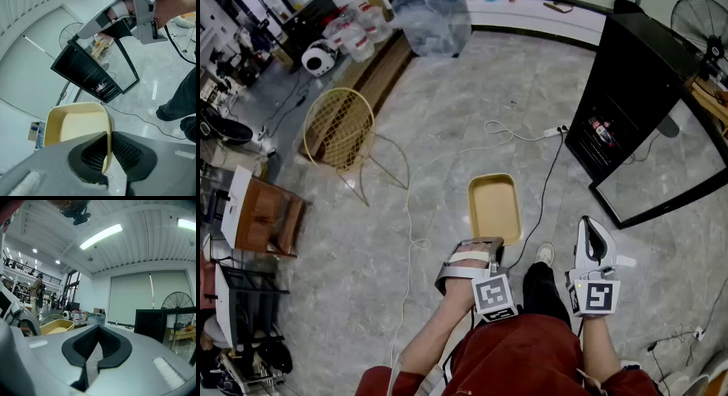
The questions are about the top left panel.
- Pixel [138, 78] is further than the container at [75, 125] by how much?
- 80.9 cm
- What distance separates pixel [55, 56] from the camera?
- 183.2 cm
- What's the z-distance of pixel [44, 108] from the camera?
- 186.9 cm
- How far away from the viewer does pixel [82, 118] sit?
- 16.2 cm
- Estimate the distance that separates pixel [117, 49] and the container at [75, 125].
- 83.7 cm
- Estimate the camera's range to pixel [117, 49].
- 67.5 cm
